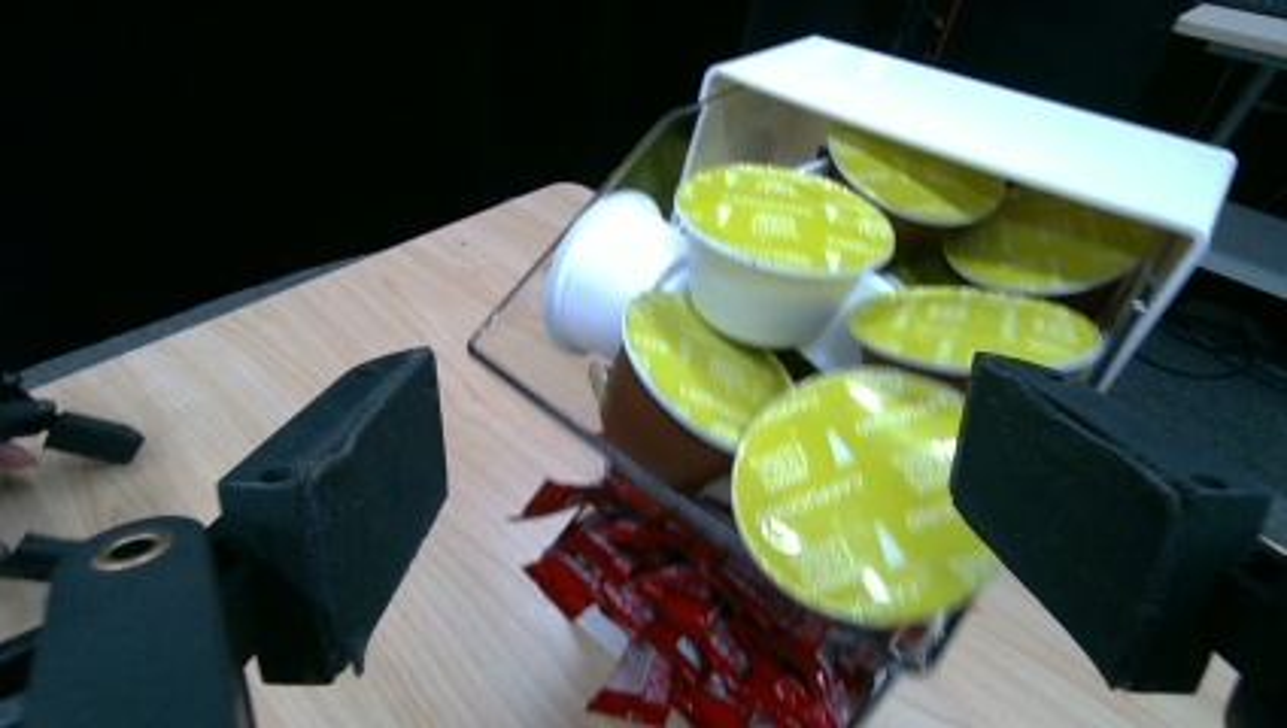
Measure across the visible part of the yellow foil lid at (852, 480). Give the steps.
Physical size ≈ 5.1 cm
Edge pixels: (831, 375), (883, 625)
Size in pixels = √((883 - 831)² + (625 - 375)²) = 255 px
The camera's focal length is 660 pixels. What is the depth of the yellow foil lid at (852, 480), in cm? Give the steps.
Distance from the camera = focal length × physical size / size in pixels = 660 × 5.1 / 255 = 13.2 cm
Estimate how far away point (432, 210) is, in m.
1.12
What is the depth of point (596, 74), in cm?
113.5
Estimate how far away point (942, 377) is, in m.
0.13
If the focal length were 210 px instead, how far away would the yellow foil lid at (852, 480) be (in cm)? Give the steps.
Distance from the camera = focal length × physical size / size in pixels = 210 × 5.1 / 255 = 4.2 cm
